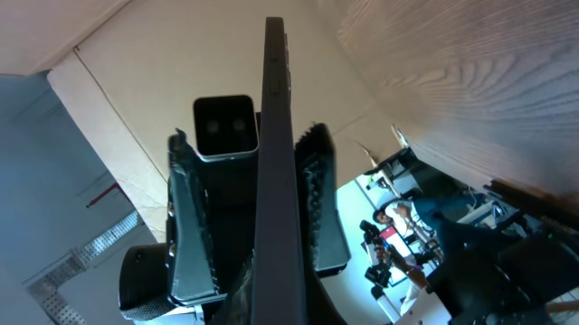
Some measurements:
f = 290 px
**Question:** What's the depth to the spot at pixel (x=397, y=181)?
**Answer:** Approximately 3.42m.

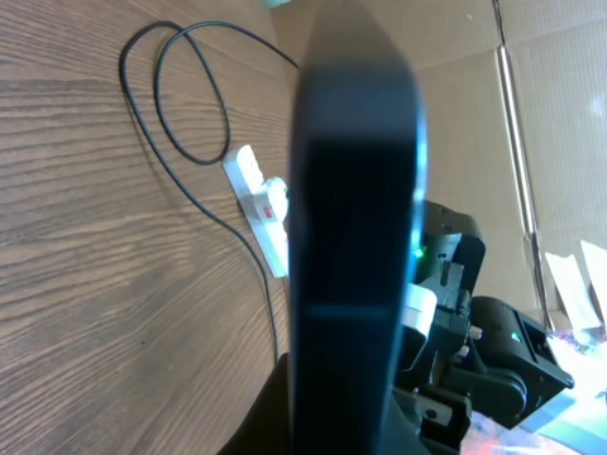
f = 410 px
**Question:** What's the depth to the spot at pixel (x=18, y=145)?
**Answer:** Approximately 0.27m.

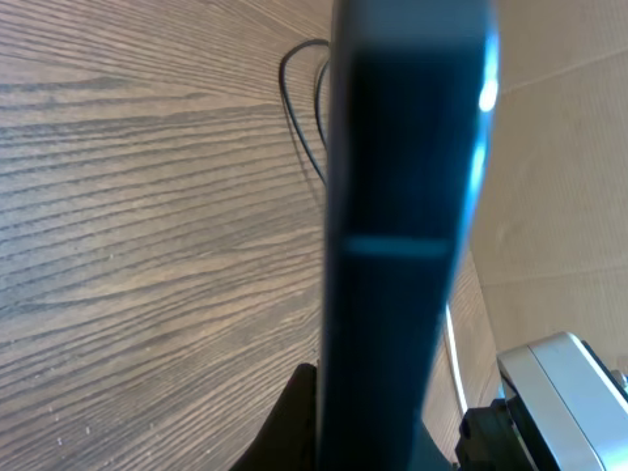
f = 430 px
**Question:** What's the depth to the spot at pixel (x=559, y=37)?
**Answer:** Approximately 0.77m.

